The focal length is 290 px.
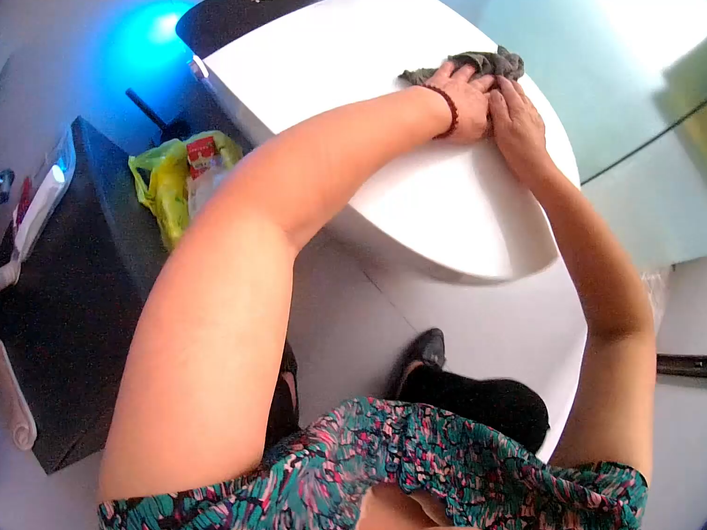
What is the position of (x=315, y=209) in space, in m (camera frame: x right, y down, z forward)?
(-0.024, -0.036, 0.185)

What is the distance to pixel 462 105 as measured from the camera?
0.803ft

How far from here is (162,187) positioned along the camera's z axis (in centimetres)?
42.8

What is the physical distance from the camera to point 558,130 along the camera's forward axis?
30.3cm

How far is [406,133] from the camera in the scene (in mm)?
216

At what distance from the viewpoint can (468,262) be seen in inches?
11.04

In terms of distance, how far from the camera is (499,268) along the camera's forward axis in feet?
0.94

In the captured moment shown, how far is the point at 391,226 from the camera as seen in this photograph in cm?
27.3

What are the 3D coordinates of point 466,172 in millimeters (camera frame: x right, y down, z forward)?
(123, -100, 286)

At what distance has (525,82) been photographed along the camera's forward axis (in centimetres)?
31.2

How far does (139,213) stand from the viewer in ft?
1.44
